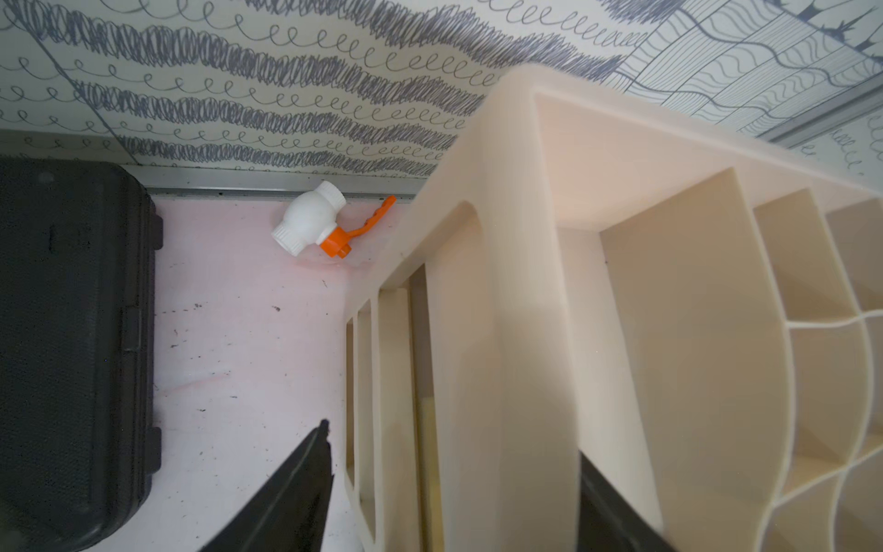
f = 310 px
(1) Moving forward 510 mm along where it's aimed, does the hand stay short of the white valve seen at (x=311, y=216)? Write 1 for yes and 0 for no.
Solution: 0
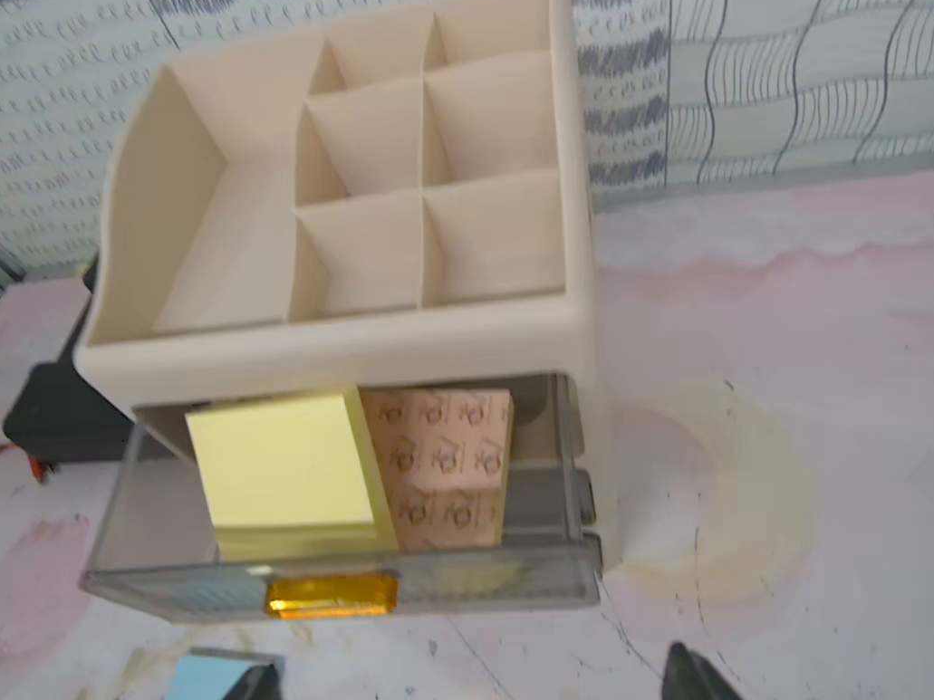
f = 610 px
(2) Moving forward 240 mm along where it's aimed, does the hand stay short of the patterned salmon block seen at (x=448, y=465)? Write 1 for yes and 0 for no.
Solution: 0
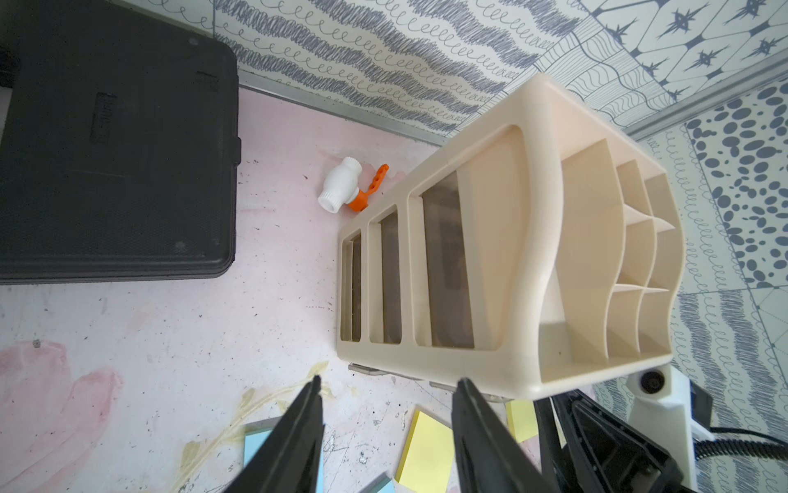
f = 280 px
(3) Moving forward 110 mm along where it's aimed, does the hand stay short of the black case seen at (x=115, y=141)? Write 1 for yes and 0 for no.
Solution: 1
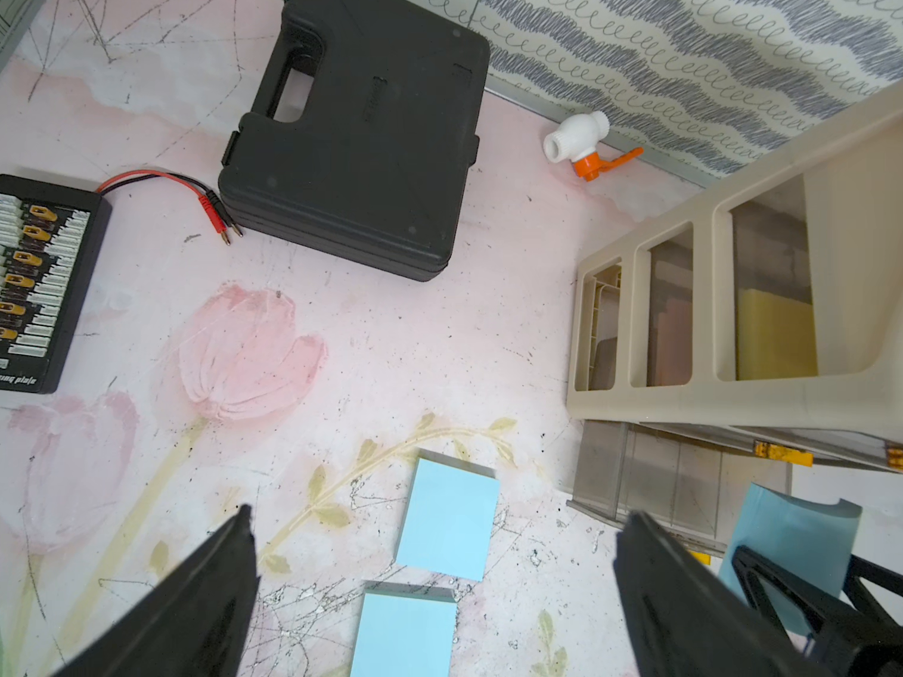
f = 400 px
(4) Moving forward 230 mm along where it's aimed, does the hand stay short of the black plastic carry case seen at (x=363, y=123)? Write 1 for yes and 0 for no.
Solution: 1
